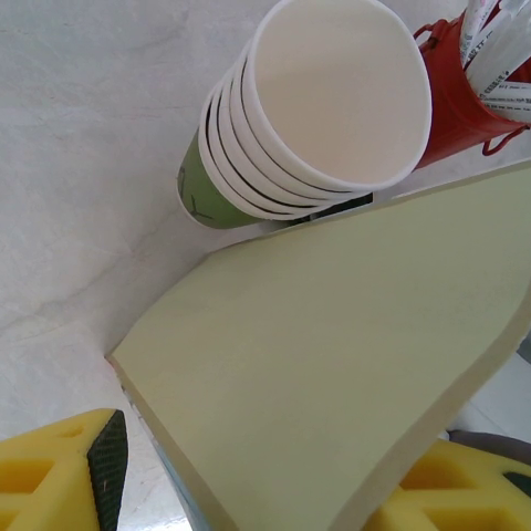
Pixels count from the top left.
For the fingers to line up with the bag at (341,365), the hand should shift 1 in right.
